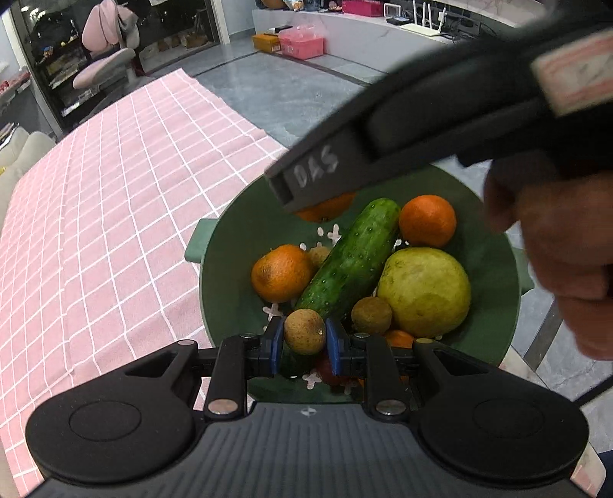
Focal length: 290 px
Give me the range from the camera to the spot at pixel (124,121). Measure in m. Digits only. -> 0.48
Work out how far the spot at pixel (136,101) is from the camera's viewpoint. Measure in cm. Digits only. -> 54
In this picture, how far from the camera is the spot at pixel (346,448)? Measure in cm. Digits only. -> 5
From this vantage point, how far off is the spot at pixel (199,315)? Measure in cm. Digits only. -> 23
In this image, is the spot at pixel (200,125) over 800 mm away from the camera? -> No.
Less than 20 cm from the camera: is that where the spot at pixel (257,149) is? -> No.
